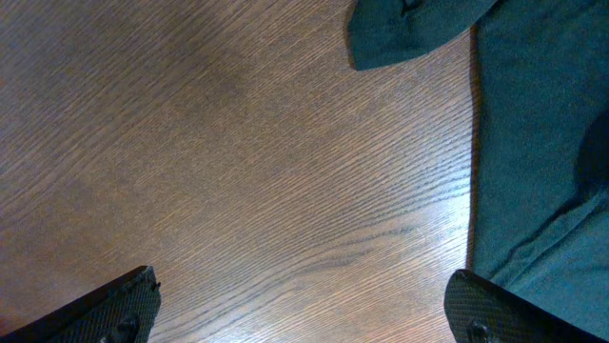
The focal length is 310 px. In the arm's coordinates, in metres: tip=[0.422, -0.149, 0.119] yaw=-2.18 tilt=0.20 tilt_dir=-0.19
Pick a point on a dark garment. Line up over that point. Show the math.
Dark garment: pixel (540, 252)
Spot straight below the gripper: (317, 177)
Offset right in the image ≈ 0.158 m
Offset up in the image ≈ -0.051 m
Image right, in the arm's axes = (cos(yaw), sin(yaw)) = (cos(-2.18), sin(-2.18)) = (-0.572, -0.820)
Image up, in the arm's axes = (-sin(yaw), cos(yaw)) = (0.820, -0.572)
Move = offset right × image right + offset up × image up = 0.158 × (-0.572, -0.820) + (-0.051) × (0.820, -0.572) = (-0.132, -0.100) m
Goal = tip + move = (0.422, -0.149) + (-0.132, -0.100) = (0.290, -0.249) m
Length of the move = √((-0.132)² + (-0.100)²) = 0.166 m
Already lined up (within 0.02 m)? 0.166 ≥ 0.02, so no
